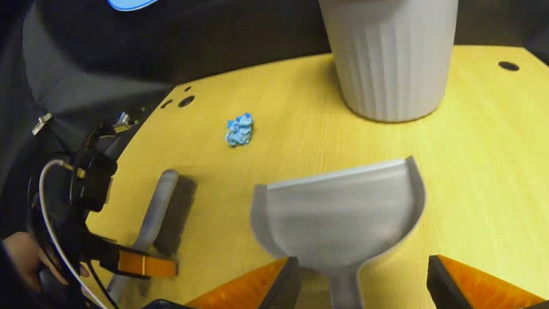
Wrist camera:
is the camera less than 20 cm away from the dustpan @ (340, 221)
(Y/N) N
Depth estimate for the table @ (547, 177), please. Answer in centimetres. No need to be exact. Use a full sentence. The scene depth at the table @ (547, 177) is 18 cm.
Distance of the bin @ (390, 42) from camera < 20 cm? (Y/N) N
How far is the spot at (543, 91) from where the picture was taken? Answer in centimetres. No need to be exact. Use a full sentence. The distance between the lens and the spot at (543, 91) is 27 cm.
What's nearer the camera in this picture, the spot at (369, 222) or the spot at (374, 276)? Use a full sentence. Of the two, the spot at (369, 222) and the spot at (374, 276), the one nearest the camera is the spot at (374, 276).
